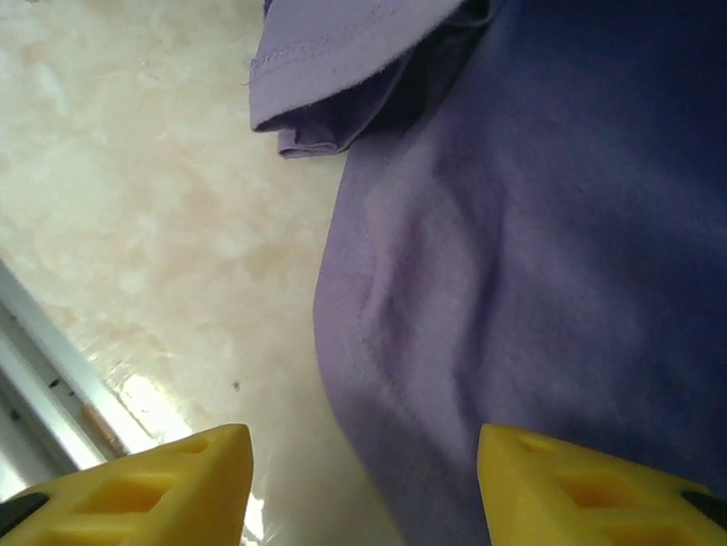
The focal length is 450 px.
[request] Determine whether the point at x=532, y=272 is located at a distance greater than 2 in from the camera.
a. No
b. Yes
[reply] b
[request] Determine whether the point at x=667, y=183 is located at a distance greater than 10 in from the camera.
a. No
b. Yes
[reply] a
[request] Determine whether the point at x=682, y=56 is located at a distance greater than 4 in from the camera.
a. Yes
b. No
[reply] a
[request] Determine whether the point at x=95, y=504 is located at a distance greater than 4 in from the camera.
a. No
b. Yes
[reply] a
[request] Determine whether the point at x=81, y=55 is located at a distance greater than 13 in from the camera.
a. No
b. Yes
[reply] a
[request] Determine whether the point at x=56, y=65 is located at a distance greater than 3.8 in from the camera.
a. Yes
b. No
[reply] a
